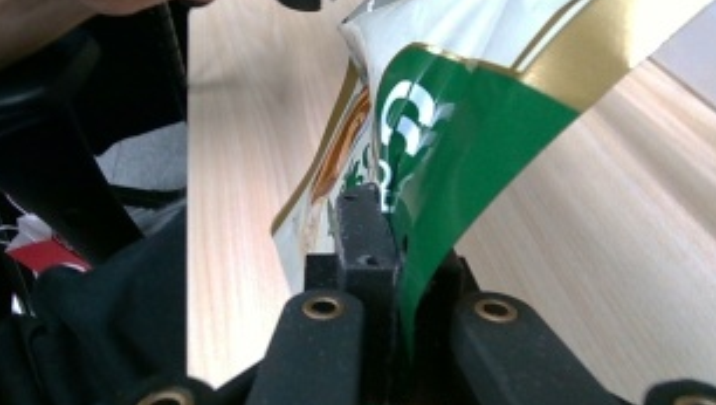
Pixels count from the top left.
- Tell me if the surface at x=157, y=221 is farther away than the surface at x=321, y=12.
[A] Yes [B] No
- A
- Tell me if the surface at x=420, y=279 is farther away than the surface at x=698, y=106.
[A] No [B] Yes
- A
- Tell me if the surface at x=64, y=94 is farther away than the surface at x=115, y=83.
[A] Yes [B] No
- B
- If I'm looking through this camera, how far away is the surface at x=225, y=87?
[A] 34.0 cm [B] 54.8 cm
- A
